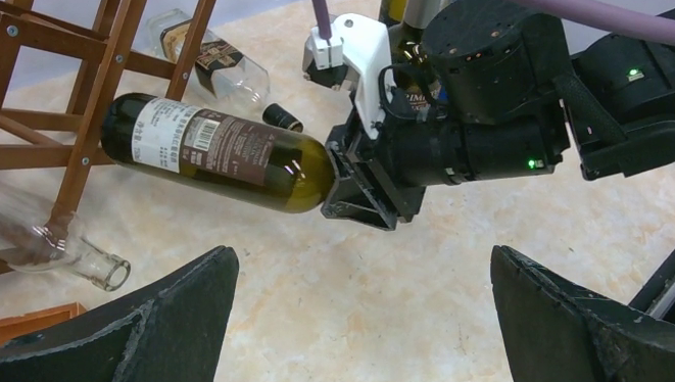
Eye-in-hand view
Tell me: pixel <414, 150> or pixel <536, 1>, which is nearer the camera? Pixel <536, 1>
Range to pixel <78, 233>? Roughly 40.7 centimeters
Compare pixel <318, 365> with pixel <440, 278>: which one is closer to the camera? Pixel <318, 365>
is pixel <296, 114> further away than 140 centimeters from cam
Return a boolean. False
